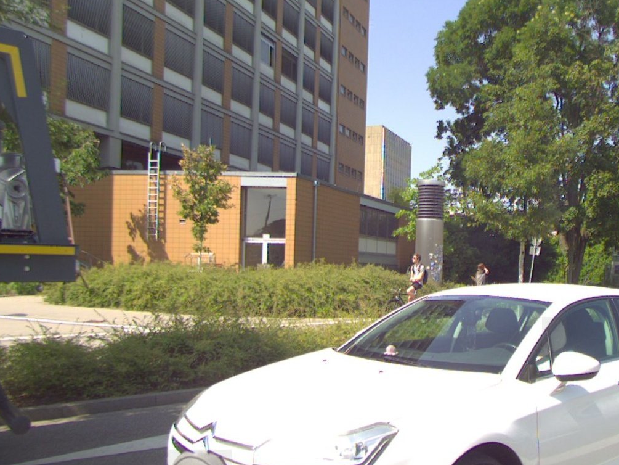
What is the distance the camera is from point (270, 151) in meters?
47.7

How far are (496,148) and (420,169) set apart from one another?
12.0 metres

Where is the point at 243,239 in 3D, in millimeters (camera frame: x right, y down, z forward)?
(-2761, 322, 26541)

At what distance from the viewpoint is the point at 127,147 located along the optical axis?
35114 millimetres

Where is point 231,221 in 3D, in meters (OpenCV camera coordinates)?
(-3.22, -0.41, 26.45)

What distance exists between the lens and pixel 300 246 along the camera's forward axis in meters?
25.9

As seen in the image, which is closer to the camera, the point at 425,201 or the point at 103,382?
the point at 103,382

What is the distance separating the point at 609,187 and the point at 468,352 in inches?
1048

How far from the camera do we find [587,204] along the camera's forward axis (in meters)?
29.6

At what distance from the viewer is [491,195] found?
13013 millimetres

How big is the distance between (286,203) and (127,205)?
299 inches

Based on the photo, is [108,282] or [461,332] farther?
[108,282]

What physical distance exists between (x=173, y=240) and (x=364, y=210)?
9987mm

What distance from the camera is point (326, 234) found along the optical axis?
2780cm

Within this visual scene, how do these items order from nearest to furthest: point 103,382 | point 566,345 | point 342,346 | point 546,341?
point 546,341 < point 566,345 < point 342,346 < point 103,382

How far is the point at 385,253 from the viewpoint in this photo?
3447 centimetres

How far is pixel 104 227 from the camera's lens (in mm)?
28562

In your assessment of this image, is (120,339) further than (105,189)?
No

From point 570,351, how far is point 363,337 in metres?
1.45

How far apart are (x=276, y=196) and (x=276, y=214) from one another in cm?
80

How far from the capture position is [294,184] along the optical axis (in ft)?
83.8

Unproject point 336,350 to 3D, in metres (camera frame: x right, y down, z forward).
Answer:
(0.19, 0.80, 4.26)

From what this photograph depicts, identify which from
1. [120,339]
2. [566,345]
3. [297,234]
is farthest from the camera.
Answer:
[297,234]
